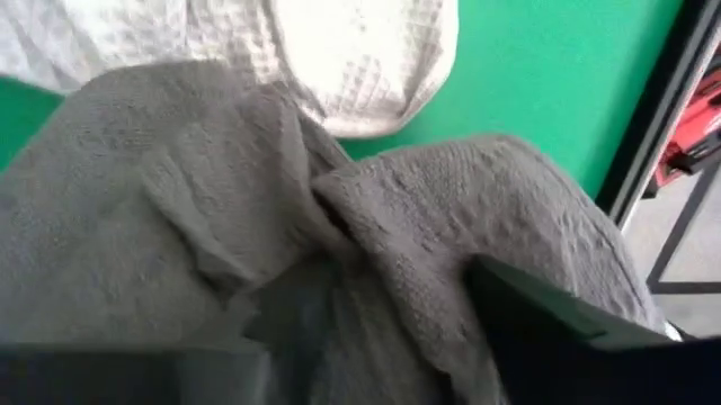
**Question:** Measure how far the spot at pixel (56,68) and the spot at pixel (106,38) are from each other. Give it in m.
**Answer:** 0.031 metres

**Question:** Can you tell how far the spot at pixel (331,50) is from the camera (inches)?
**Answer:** 7.2 inches

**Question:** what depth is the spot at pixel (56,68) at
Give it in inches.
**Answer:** 6.4 inches

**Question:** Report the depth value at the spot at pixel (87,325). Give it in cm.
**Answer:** 8.6 centimetres

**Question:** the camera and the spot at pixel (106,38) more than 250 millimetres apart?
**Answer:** Nope

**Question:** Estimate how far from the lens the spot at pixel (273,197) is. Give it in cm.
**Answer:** 9.7 centimetres

